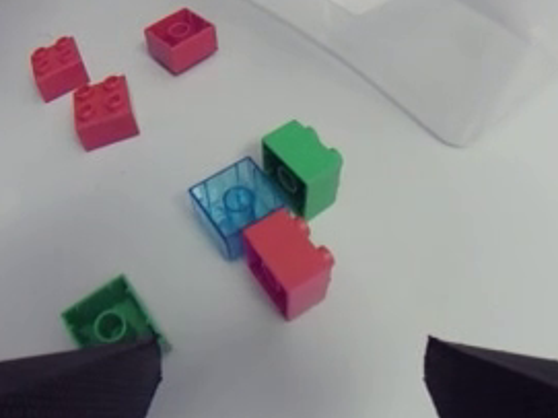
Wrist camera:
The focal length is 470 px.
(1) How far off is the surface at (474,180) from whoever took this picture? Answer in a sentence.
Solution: The z-distance from the camera to the surface at (474,180) is 8.9 inches.
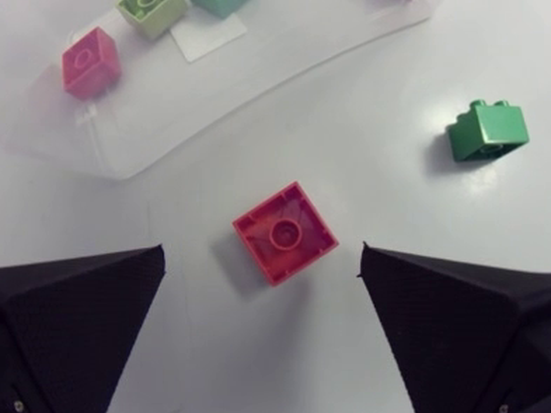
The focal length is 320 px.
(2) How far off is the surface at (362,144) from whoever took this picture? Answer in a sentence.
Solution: The z-distance from the camera to the surface at (362,144) is 6.0 inches.
